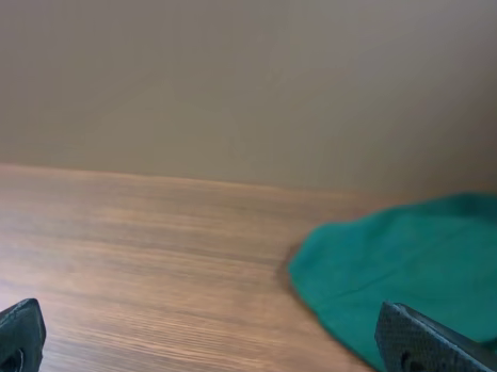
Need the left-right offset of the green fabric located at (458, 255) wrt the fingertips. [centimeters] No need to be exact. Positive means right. 24
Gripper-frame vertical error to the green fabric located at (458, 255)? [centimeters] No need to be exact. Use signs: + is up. -13
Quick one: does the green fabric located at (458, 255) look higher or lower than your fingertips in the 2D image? Higher.
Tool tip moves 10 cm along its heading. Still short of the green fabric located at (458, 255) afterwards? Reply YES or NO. YES.
